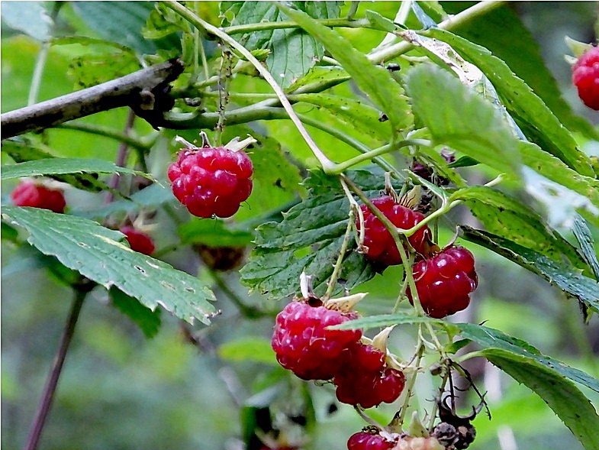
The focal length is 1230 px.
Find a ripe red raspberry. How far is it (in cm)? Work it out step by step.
Pixel: (311, 340)
Endpoints: (275, 325), (346, 354)
Span in the image = √((346 − 275)² + (354 − 325)²) = 77 px
True span ≈ 1.5 cm
Depth = focal length × true span ÷ span in the image = 1230 × 1.5 ÷ 77 = 24.0 cm
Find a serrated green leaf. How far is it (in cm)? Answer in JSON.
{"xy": [594, 295], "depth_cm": 24.1}
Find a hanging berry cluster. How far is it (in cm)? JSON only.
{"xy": [372, 366], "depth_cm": 24.1}
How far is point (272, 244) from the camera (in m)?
0.259
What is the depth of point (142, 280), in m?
0.250
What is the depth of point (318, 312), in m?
0.235
